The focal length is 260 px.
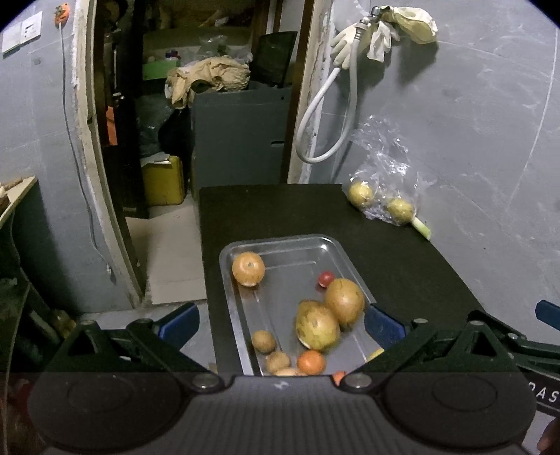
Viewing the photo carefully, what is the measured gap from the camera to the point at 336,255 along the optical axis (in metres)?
0.443

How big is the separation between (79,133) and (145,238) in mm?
989

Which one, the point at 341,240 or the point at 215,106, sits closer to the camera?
the point at 341,240

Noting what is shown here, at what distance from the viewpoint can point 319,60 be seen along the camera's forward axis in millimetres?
664

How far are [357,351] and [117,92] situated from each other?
1.626 metres

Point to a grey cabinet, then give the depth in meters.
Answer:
(242, 137), 1.144 meters

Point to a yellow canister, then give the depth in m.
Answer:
(165, 180), 1.594 m

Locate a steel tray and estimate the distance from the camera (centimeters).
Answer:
(298, 245), 45.3 centimeters

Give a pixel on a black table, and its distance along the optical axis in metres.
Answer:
(403, 259), 0.472 metres

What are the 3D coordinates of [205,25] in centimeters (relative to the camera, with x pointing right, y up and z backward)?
(-55.5, 156.8, -132.3)

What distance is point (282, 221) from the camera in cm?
51.3

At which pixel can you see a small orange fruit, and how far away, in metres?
[312, 362], 0.272 metres

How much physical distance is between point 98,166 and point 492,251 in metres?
1.089

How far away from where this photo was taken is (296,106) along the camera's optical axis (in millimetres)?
811

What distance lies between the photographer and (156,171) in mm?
1517

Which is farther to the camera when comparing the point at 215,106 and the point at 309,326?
the point at 215,106

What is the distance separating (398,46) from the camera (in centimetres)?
48.8

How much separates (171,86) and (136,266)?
1065 mm

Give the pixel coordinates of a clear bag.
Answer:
(382, 196)

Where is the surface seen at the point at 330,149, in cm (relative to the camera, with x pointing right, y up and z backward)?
(15.7, 30.1, -79.5)

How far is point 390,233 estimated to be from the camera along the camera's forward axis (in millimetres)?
535

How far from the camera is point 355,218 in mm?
556

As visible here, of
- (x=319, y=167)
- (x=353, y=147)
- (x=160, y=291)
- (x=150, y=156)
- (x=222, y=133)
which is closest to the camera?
(x=353, y=147)
